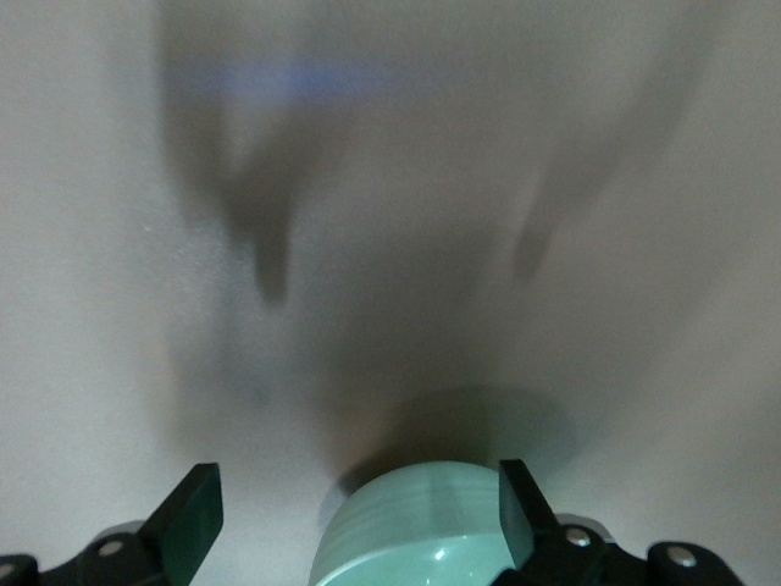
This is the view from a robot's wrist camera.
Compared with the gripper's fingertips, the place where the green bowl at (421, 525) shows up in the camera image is lower.
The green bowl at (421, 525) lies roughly 4.9 cm from the fingertips.
